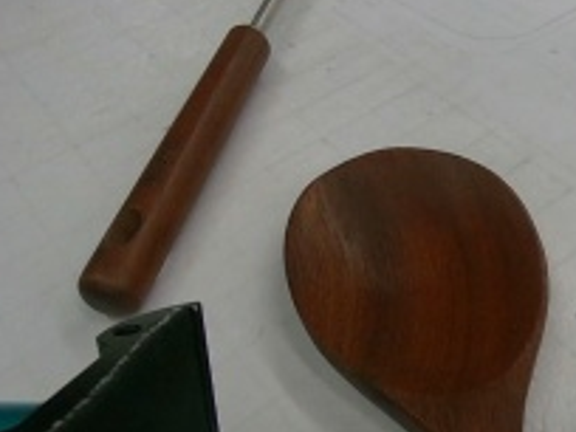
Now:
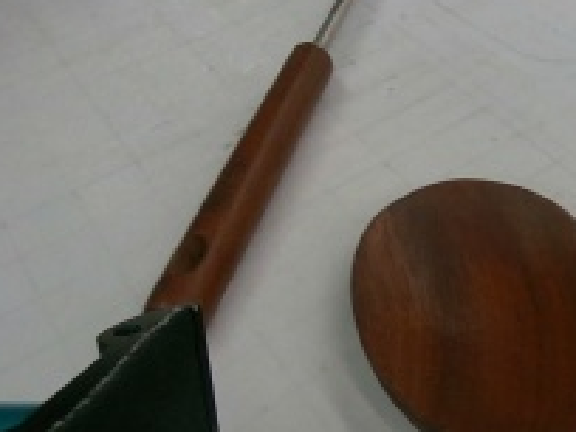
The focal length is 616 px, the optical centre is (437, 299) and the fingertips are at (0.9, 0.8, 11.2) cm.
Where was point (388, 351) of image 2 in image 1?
[320, 311]
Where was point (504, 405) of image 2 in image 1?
[433, 356]
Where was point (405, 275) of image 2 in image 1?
[338, 240]
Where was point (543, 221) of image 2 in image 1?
[476, 186]
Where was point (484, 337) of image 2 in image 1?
[415, 295]
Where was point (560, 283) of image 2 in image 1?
[490, 243]
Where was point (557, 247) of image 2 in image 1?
[488, 210]
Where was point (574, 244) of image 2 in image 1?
[505, 206]
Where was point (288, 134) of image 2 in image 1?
[225, 112]
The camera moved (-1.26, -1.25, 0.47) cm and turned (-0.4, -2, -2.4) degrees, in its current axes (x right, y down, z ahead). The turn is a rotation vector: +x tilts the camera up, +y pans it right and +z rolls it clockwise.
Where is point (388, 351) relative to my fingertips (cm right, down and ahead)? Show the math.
Match in image 1: (320, 311)
Lens distortion: small
Corrected for the turn = (320, 311) rotated by (0.4, 2, 2.4) degrees = (342, 302)
Disparity in y = 302 - 351 = -49 px
Pixels from centre = 302 - 299 = 3 px
Depth = (focal length * move down - pixels from centre * move ahead) / disparity = (616 * (-1.25) - 3 * 0.47) / (-49) = (-770 - 1.41) / (-49) = -771.41 / (-49) = 15.7 cm
Right of the camera = (x - centre x) * depth / focal length = (388 - 437) * 15.7 / 616 = -1.2 cm
Down from the camera = (y - centre y) * depth / focal length = (351 - 299) * 15.7 / 616 = 1.3 cm
From the fingertips = (right, down, depth) - fingertips = (-1.2, 1.3, 15.7) - (0.9, 0.8, 11.2) = (-2.1, 0.5, 4.5) cm
Is that point where the fingertips would close? no
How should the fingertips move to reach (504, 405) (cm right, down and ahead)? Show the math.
Match in image 1: (433, 356)
Lens distortion: small
Corrected for the turn = (433, 356) rotated by (0.4, 2, 2.4) degrees = (452, 352)
Disparity in y = 352 - 405 = -53 px
Pixels from centre = 352 - 299 = 53 px
Depth = (focal length * move down - pixels from centre * move ahead) / disparity = (616 * (-1.25) - 53 * 0.47) / (-53) = (-770 - 24.91) / (-53) = -794.91 / (-53) = 15.0 cm
Right of the camera = (x - centre x) * depth / focal length = (504 - 437) * 15.0 / 616 = 1.6 cm
Down from the camera = (y - centre y) * depth / focal length = (405 - 299) * 15.0 / 616 = 2.6 cm
From the fingertips = (right, down, depth) - fingertips = (1.6, 2.6, 15.0) - (0.9, 0.8, 11.2) = (0.7, 1.8, 3.8) cm
Is that point where the fingertips would close? no
